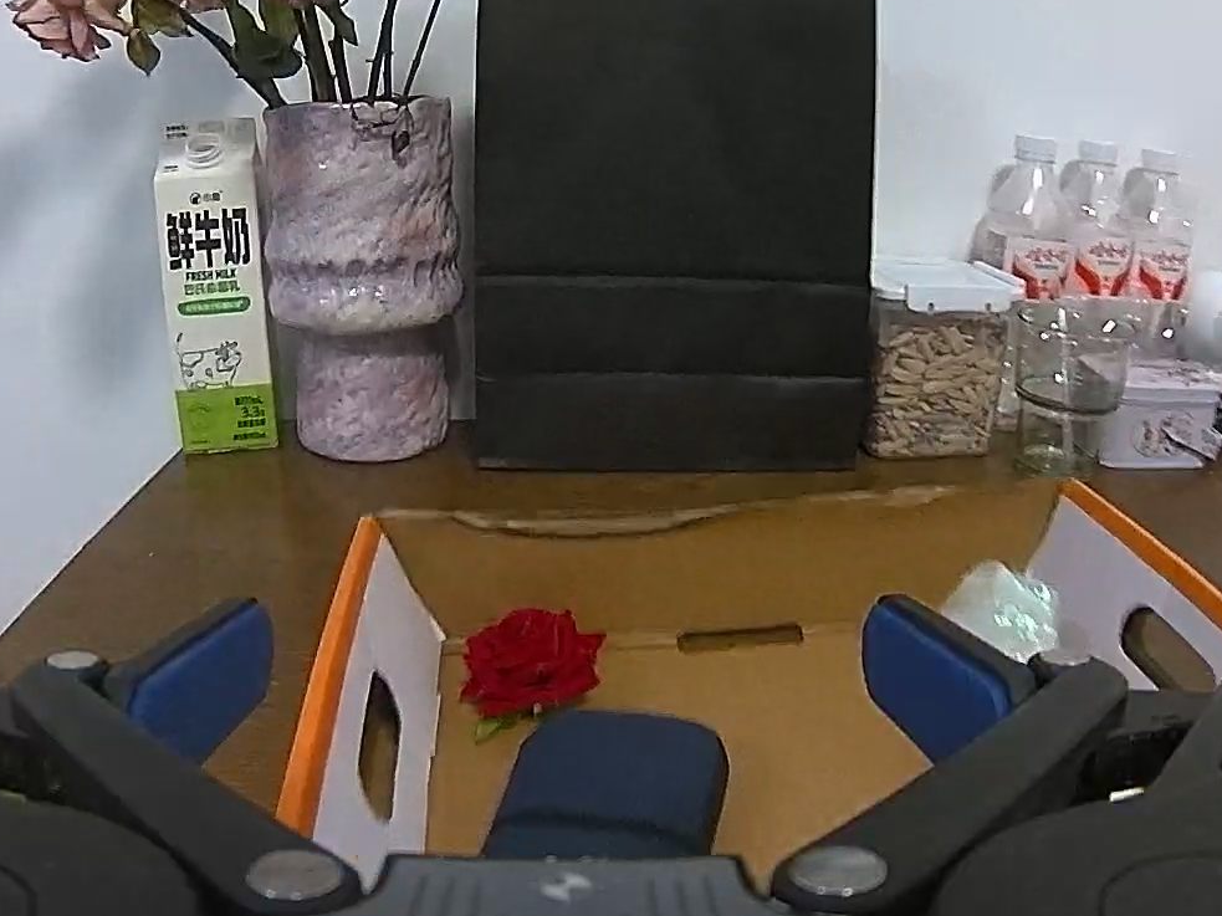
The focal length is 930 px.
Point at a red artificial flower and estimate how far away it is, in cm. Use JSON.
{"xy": [531, 661], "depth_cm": 35.5}
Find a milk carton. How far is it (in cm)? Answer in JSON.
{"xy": [206, 201], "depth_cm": 59.3}
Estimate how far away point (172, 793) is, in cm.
6.8
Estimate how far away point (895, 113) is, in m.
0.659
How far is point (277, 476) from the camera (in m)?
0.606
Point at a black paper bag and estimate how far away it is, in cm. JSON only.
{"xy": [670, 128], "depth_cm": 56.3}
